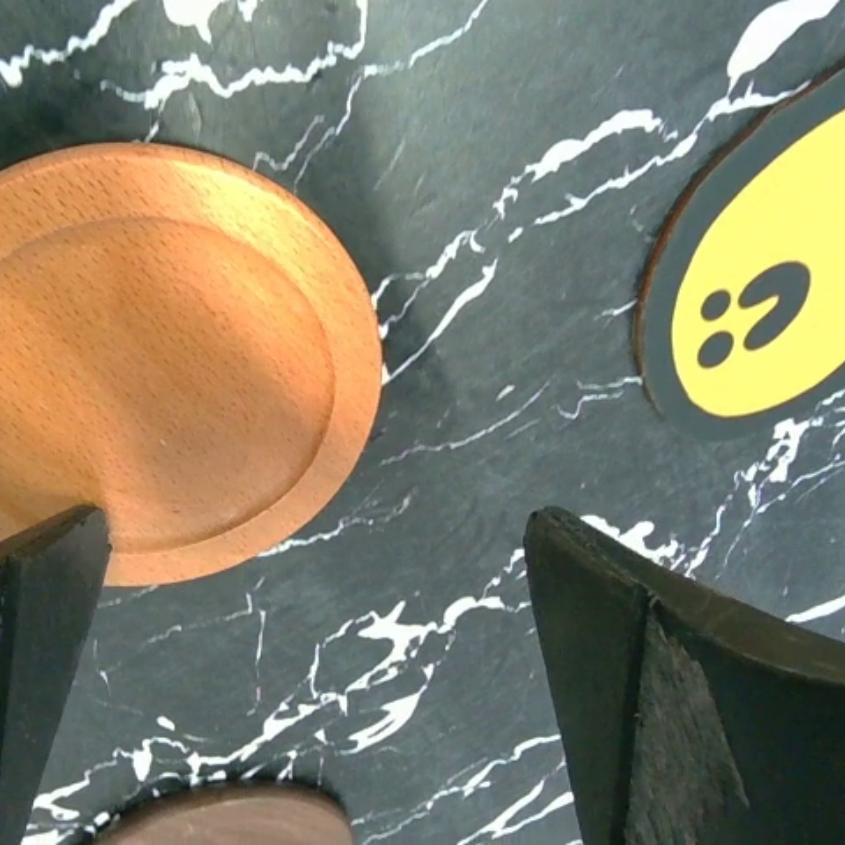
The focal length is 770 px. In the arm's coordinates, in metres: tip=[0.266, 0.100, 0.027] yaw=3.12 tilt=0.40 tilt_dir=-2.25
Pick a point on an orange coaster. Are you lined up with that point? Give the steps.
Orange coaster: pixel (131, 352)
Going straight down, the gripper lands at: (295, 487)
Error right in the image ≈ -0.028 m
Error up in the image ≈ 0.034 m
Image right, in the arm's axes = (cos(yaw), sin(yaw)) = (cos(3.12), sin(3.12)) = (-1.000, 0.022)
Image up, in the arm's axes = (-sin(yaw), cos(yaw)) = (-0.022, -1.000)
Move = error right × image right + error up × image up = -0.028 × (-1.000, 0.022) + 0.034 × (-0.022, -1.000) = (0.027, -0.035) m
Goal = tip + move = (0.266, 0.100) + (0.027, -0.035) = (0.293, 0.065) m
Length of the move = √(0.027² + (-0.035)²) = 0.044 m
Lined up (within 0.02 m)? 0.044 ≥ 0.02, so no
